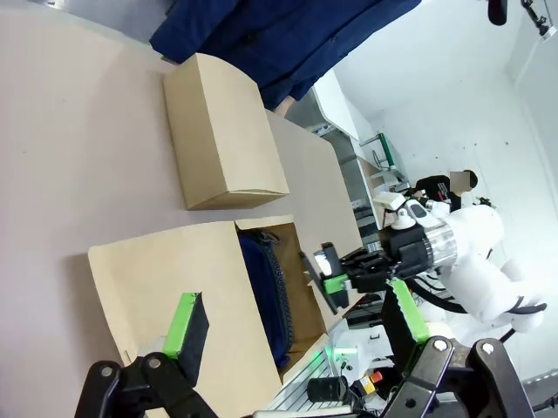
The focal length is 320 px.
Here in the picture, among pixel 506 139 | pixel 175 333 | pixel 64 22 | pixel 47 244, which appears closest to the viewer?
pixel 175 333

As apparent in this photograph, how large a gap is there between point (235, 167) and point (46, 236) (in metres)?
0.27

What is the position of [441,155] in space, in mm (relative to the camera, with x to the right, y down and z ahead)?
(1706, -610, 2980)

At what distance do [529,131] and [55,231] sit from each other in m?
3.73

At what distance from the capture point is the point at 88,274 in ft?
1.00

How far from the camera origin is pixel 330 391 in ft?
2.68

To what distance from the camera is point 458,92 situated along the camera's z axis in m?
2.87

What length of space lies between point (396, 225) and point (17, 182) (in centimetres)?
52.4

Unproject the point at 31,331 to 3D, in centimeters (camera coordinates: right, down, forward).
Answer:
(-24.3, 11.6, 22.7)

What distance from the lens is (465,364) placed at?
82 millimetres

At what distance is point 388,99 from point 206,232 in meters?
3.16

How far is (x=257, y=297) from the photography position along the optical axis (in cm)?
45.7

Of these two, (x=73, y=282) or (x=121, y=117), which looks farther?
(x=121, y=117)

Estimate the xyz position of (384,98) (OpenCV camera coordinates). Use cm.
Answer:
(110.0, -119.1, 300.9)

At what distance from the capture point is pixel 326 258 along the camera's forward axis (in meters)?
0.48

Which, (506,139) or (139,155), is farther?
(506,139)

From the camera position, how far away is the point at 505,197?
2.63 meters

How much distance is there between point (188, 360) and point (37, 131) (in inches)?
13.38

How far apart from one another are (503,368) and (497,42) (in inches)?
130.69

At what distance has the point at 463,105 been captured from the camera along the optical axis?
2851mm

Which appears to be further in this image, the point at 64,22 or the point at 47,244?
the point at 64,22

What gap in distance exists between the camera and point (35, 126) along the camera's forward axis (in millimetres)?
280

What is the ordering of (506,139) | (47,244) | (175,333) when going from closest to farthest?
(175,333) < (47,244) < (506,139)
